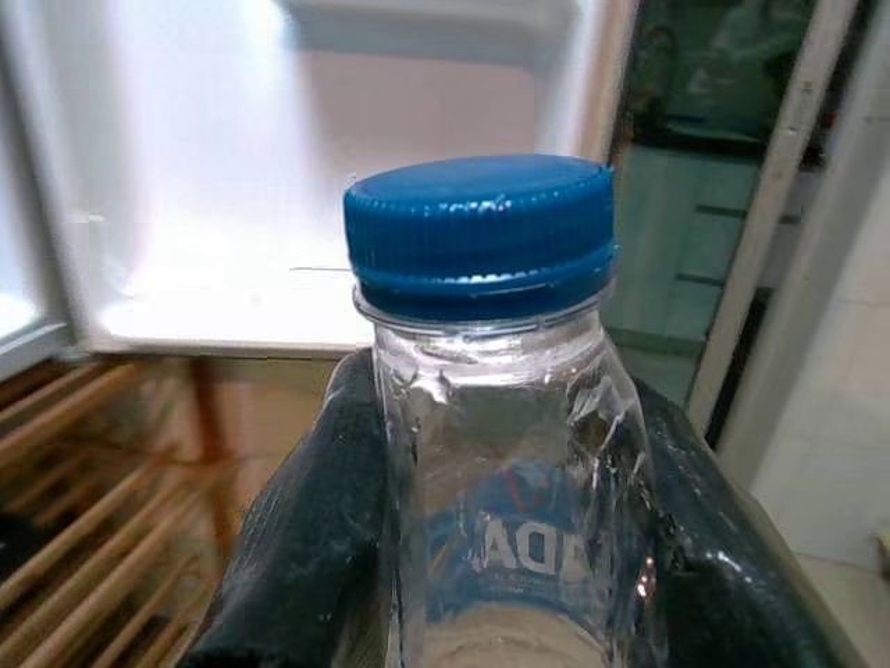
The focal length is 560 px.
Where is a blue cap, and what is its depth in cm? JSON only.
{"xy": [495, 237], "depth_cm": 5.9}
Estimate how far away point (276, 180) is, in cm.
35.7
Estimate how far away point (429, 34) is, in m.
0.323
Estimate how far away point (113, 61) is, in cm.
32.6
